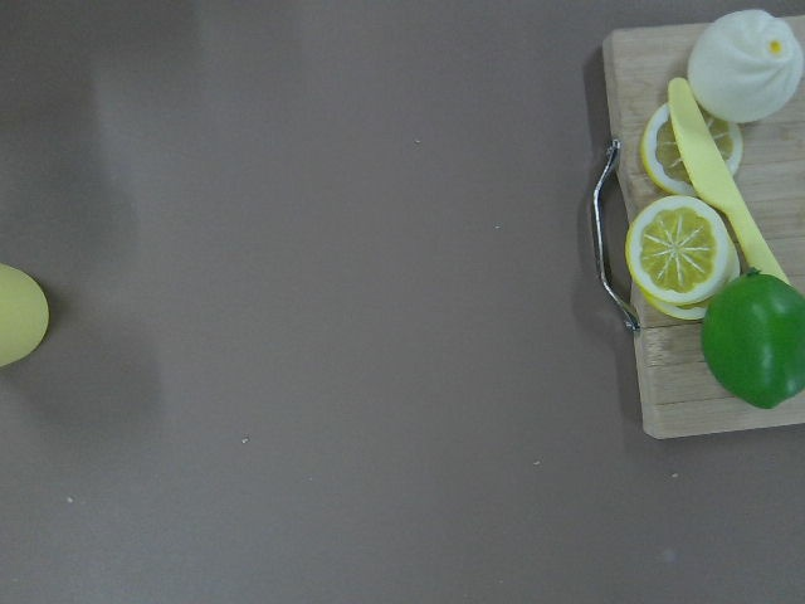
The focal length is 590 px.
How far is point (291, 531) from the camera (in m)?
0.346
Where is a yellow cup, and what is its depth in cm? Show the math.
Pixel: (23, 305)
Edges: (24, 273), (24, 356)
Size in pixels = 356 - 273 = 83 px
Actual size ≈ 4.6 cm
Depth = focal length * actual size / size in pixels = 590 * 4.6 / 83 = 32.7 cm
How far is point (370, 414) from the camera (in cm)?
34.8
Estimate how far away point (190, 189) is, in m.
0.345
